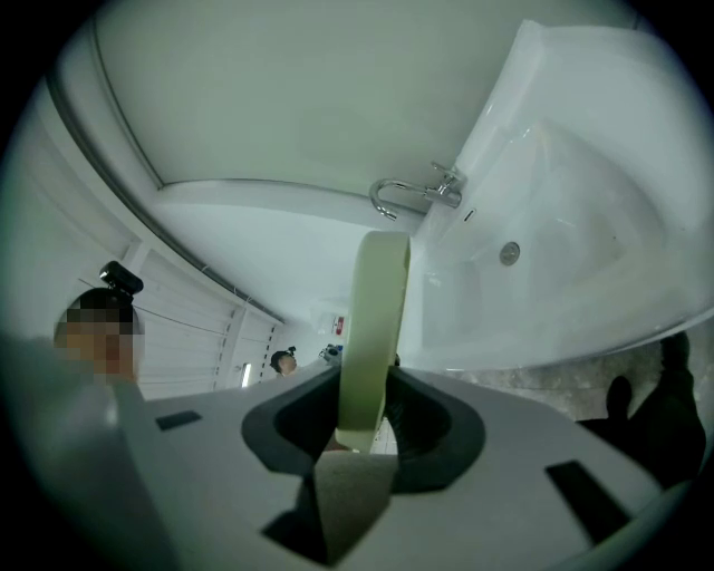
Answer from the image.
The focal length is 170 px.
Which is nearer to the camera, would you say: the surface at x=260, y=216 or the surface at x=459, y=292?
surface at x=459, y=292
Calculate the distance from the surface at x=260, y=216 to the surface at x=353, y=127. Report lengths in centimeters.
57.5
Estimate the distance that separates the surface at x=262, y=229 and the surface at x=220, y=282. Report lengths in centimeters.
181.9
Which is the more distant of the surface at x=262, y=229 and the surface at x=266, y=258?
surface at x=266, y=258
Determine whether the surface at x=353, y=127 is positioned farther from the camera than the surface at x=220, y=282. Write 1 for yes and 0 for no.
0
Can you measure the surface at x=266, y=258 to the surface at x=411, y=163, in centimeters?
109.2
